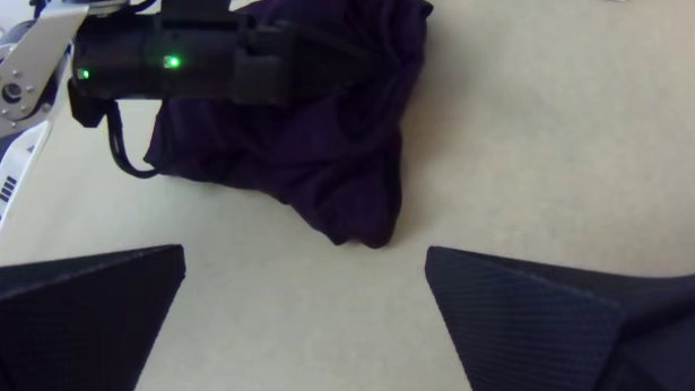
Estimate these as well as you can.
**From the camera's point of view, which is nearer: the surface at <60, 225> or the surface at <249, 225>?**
surface at <249, 225>

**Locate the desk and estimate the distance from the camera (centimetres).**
<579, 182>, 20 cm

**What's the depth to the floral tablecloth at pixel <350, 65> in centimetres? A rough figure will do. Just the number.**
Can't see any floral tablecloth.

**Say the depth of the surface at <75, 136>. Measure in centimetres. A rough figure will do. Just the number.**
58

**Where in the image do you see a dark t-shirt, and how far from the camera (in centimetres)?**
<331, 182>, 23 cm

